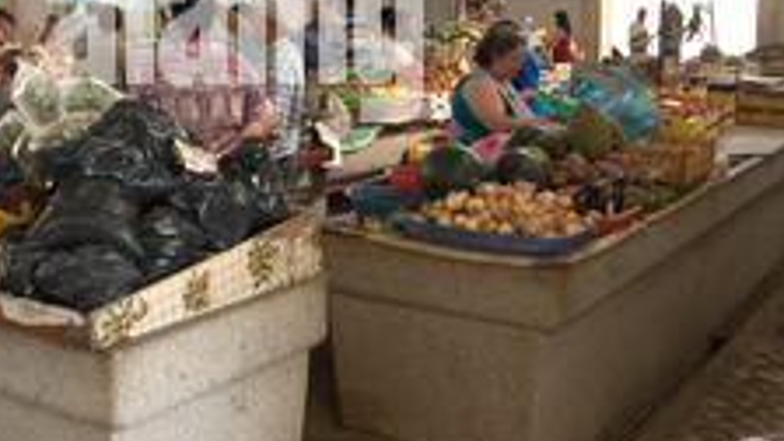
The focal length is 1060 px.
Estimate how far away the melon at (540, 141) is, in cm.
405.1
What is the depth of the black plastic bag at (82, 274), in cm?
250.0
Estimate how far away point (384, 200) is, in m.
3.941
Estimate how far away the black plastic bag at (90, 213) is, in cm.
264.5
